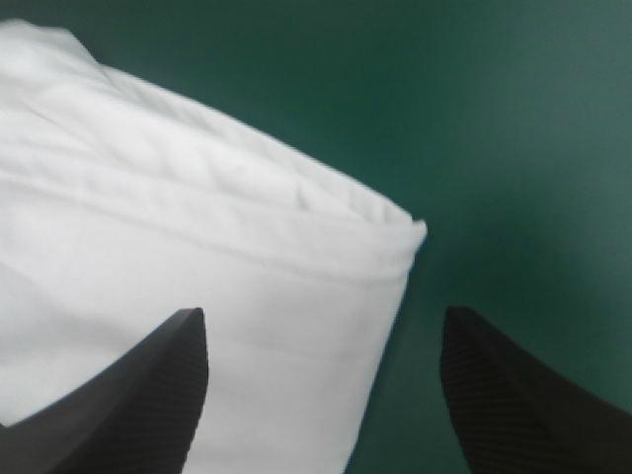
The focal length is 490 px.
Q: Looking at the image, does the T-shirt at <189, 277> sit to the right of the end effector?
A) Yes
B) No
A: B
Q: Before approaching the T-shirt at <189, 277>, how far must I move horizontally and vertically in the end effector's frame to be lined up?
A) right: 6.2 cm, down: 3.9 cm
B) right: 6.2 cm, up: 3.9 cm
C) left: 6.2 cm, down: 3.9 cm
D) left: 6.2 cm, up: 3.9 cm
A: C
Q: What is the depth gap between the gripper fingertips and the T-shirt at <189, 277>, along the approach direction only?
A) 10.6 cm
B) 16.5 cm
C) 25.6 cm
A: A
